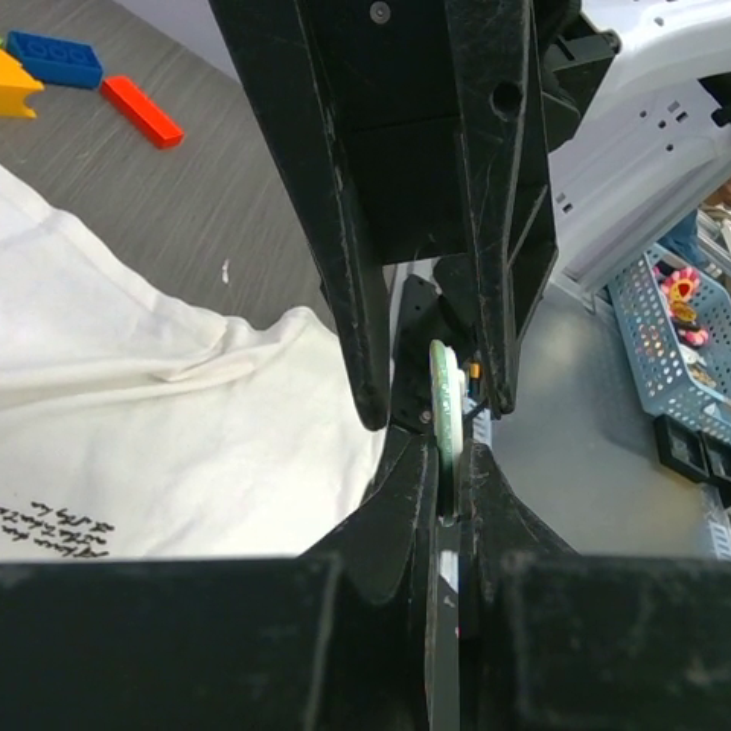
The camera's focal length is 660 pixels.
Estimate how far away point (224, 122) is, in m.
0.680
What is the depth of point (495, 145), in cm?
16.7
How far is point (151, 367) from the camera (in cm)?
44.7
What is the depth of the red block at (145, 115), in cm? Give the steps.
Actual span ≈ 8.4 cm
Endpoints: (106, 77), (175, 144)
Span in pixels = √((175 − 106)² + (144 − 77)²) = 96 px
Depth = focal length × actual span / span in pixels = 660 × 8.4 / 96 = 57.8 cm
